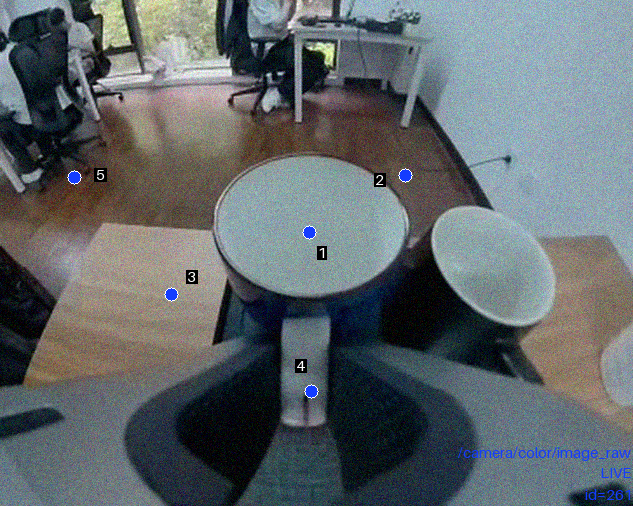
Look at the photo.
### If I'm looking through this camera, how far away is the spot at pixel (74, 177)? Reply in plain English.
Around 65.3 in.

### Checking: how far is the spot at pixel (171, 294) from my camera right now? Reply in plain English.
I'd estimate 9.7 in.

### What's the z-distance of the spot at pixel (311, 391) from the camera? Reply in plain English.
I'd say 4.2 in.

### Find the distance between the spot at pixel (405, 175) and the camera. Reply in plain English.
It's roughly 68.0 in from the lens.

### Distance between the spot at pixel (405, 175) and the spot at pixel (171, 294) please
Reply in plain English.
Approximately 69.5 in.

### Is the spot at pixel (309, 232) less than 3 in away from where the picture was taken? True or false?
False.

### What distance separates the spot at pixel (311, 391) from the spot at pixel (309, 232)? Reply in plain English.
Roughly 2.6 in in a straight line.

